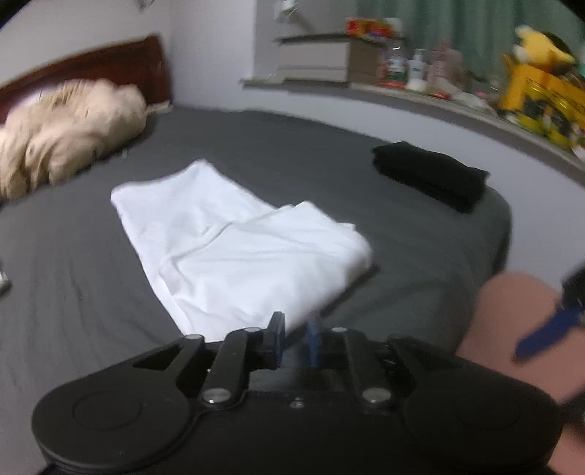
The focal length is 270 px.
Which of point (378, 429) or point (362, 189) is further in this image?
point (362, 189)

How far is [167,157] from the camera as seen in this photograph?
0.55m

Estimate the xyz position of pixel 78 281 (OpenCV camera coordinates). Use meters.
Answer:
(-0.243, 0.032, 0.227)

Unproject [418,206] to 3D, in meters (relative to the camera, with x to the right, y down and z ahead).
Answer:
(0.183, -0.069, 0.381)

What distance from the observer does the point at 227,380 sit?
0.06m

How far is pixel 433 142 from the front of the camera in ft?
1.87

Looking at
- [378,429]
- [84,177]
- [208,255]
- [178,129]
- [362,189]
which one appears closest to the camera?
[378,429]

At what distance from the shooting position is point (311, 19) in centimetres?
90.3

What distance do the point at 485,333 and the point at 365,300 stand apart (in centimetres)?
12.8

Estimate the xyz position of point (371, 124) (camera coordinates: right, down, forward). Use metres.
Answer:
(0.205, -0.354, 0.676)

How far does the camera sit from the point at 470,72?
79.3 centimetres

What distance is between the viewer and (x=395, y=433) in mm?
45

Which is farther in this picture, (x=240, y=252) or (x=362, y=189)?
(x=362, y=189)

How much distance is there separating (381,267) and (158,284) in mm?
216

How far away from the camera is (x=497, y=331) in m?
0.20

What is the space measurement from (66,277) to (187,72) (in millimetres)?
1628

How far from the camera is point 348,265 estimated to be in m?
0.23

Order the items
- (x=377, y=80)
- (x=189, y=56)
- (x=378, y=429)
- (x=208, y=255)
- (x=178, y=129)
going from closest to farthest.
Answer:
(x=378, y=429) → (x=208, y=255) → (x=377, y=80) → (x=178, y=129) → (x=189, y=56)

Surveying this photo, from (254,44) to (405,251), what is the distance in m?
1.05

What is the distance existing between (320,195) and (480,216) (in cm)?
27.0

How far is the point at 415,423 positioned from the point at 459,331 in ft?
0.68

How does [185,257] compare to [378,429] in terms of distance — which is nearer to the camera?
[378,429]

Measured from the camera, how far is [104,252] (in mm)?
270
